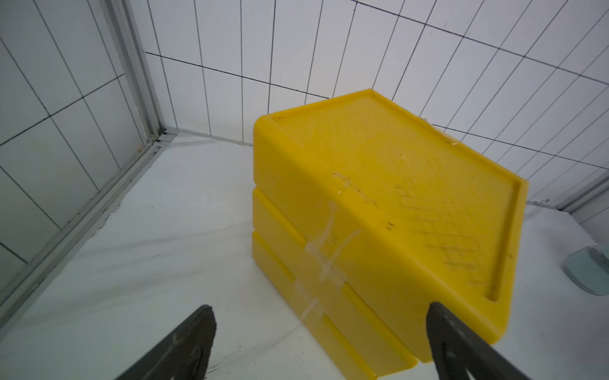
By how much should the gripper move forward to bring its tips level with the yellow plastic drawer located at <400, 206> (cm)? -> Roughly 7 cm
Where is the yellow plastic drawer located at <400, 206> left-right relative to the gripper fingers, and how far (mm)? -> Right: 61 mm
